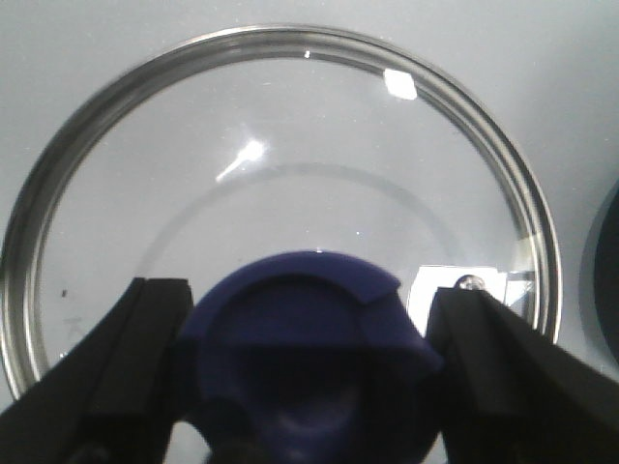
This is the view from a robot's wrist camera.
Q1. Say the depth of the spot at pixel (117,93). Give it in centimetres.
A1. Its depth is about 17 cm.

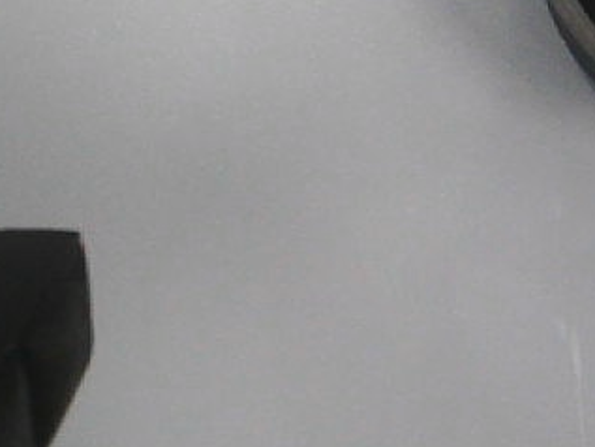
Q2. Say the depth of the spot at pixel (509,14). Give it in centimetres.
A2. Its depth is about 36 cm.

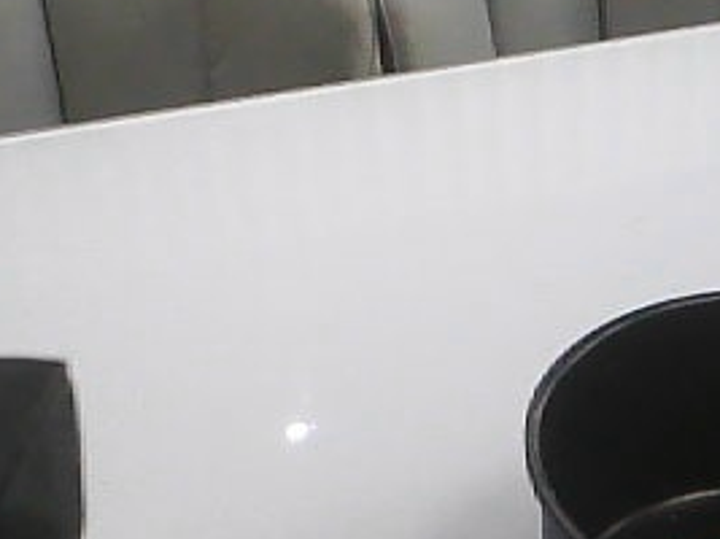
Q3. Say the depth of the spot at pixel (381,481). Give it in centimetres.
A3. Its depth is about 53 cm.

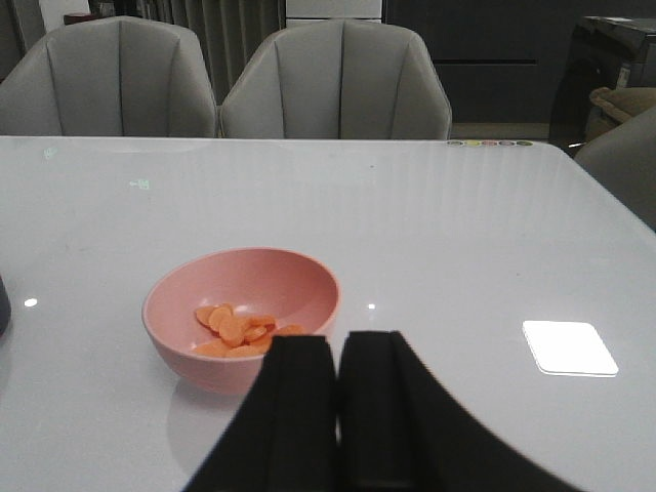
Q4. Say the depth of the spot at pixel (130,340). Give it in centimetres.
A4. Its depth is about 39 cm.

